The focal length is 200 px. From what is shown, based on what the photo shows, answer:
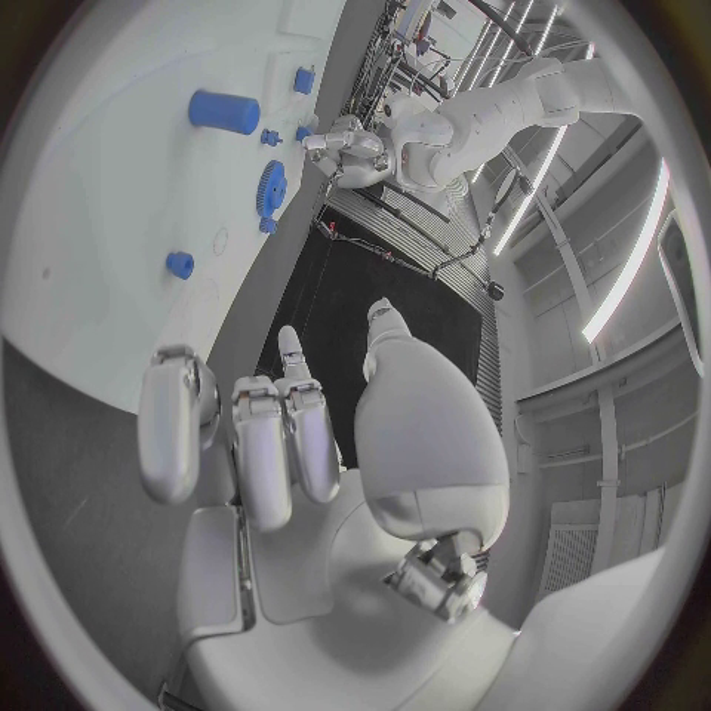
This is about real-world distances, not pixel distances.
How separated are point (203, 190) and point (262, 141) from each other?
92 mm

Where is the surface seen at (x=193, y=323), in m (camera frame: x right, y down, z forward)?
(-0.151, -0.025, 0.157)

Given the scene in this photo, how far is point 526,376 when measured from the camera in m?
1.745

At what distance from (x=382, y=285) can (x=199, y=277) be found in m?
1.010

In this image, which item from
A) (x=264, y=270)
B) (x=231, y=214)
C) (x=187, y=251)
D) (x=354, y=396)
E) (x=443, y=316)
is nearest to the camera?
(x=187, y=251)

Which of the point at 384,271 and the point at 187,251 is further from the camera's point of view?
the point at 384,271

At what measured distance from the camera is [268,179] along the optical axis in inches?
7.34

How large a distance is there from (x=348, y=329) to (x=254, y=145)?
0.842 m

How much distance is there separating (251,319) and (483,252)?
267.8 cm

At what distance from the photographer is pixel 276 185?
204 mm

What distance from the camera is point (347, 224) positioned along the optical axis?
997 mm

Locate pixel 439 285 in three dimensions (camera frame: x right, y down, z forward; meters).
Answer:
(0.591, -0.373, 1.203)

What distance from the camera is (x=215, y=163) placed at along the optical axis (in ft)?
0.340

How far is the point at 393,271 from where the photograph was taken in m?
1.099

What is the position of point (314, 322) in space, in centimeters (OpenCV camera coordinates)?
(-16.3, -12.7, 92.6)

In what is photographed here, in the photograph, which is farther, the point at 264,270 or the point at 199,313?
the point at 264,270

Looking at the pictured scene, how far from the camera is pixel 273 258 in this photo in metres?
0.371

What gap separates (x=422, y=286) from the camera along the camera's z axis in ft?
3.801

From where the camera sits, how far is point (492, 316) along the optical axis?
1696mm

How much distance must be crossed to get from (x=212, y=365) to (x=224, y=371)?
5.5cm

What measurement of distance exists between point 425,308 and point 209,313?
1.162 meters

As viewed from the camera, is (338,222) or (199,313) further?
(338,222)

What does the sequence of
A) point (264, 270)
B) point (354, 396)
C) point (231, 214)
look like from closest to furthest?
1. point (231, 214)
2. point (264, 270)
3. point (354, 396)
